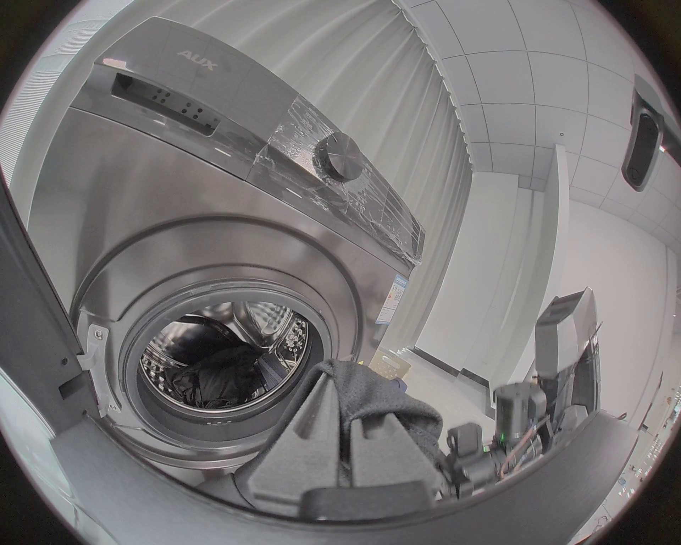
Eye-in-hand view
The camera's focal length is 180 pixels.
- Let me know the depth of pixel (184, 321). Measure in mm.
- Approx. 379mm.
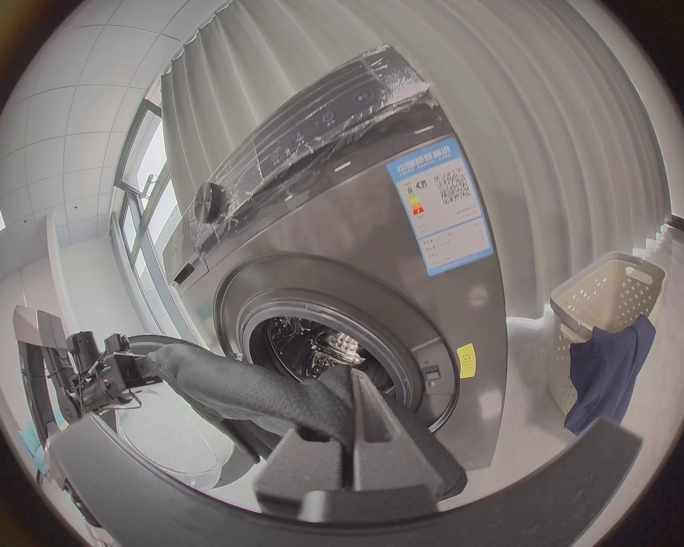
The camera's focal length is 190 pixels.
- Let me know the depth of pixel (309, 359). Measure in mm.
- Approx. 623mm.
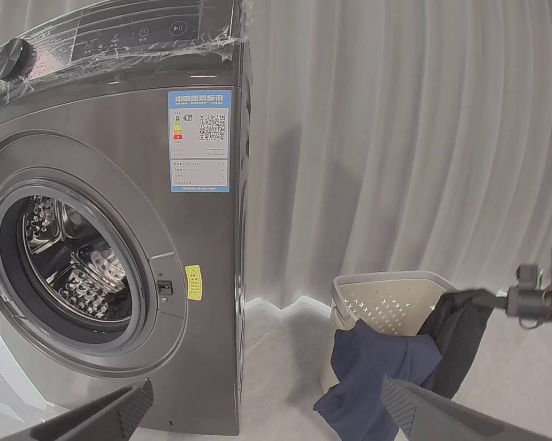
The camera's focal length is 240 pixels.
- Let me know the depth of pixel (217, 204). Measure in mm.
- Approx. 275mm.
